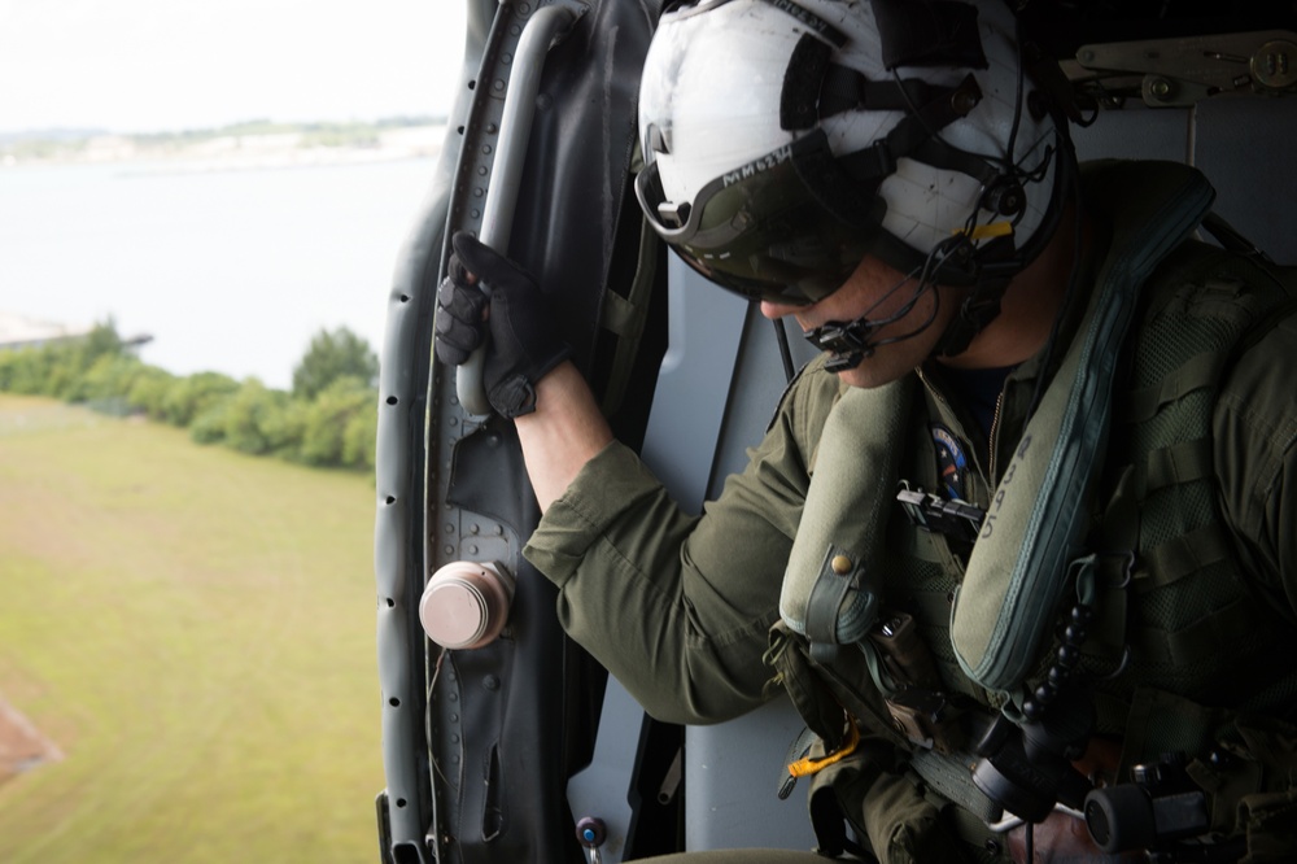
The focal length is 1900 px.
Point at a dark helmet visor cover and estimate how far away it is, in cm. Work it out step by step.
Position in the image: (763, 227)
Edges: (641, 206), (869, 245)
Span in the image = √((869 - 641)² + (245 - 206)²) = 231 px
Physical span ≈ 18.2 cm
Distance = focal length × physical span / span in the image = 1900 × 18.2 / 231 = 149.7 cm
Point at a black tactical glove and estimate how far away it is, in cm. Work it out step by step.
Position in the image: (497, 326)
Edges: (455, 234), (535, 409)
Span in the image = √((535 - 455)² + (409 - 234)²) = 192 px
Physical span ≈ 18.4 cm
Distance = focal length × physical span / span in the image = 1900 × 18.4 / 192 = 182.1 cm
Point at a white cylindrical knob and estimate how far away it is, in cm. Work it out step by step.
Position in the image: (466, 605)
Edges: (424, 631), (507, 575)
Span in the image = √((507 - 424)² + (631 - 575)²) = 100 px
Physical span ≈ 9.8 cm
Distance = focal length × physical span / span in the image = 1900 × 9.8 / 100 = 186.2 cm
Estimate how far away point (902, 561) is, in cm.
163.9
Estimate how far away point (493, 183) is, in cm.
184.2
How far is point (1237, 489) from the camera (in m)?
1.419
